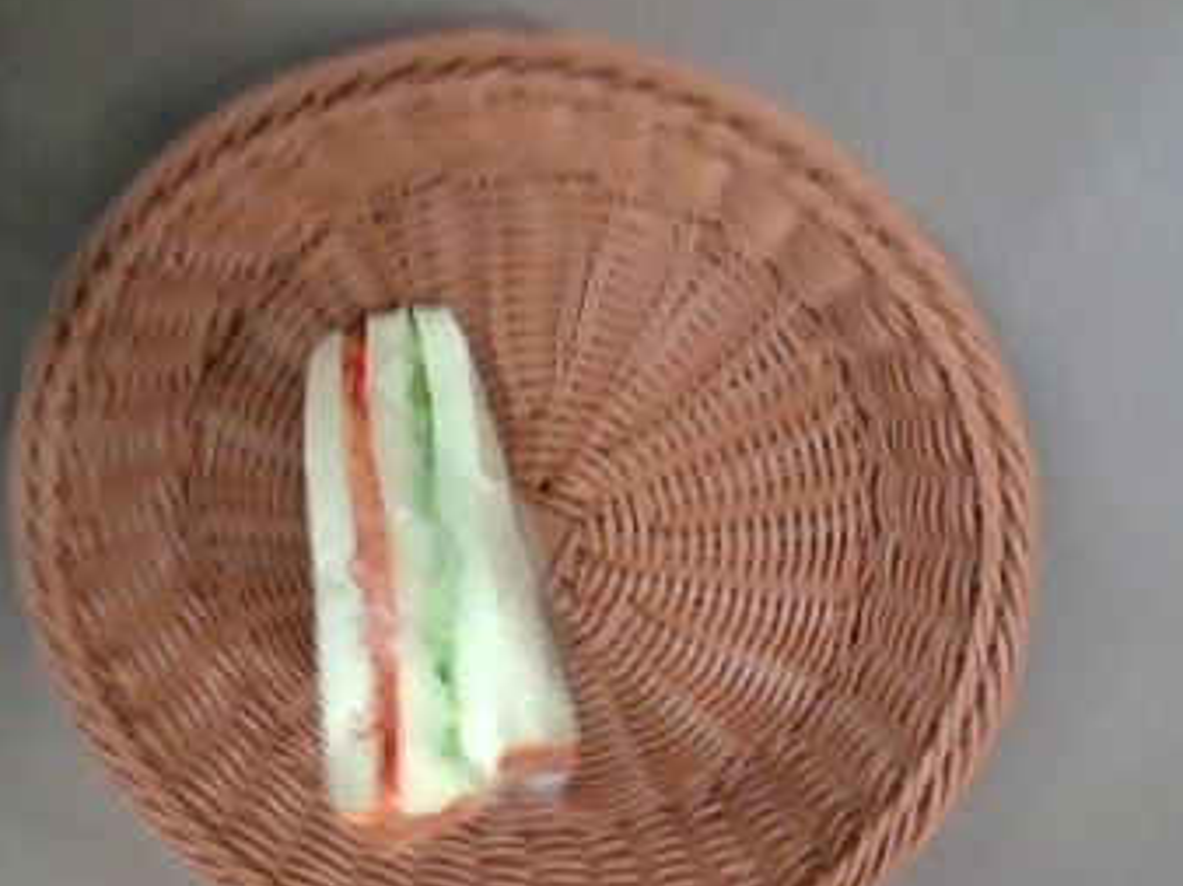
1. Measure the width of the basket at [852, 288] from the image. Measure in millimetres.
292 millimetres
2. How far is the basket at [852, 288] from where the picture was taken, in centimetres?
36.6 centimetres
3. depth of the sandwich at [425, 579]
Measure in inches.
13.9 inches
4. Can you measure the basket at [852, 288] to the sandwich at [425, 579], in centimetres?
13.9 centimetres
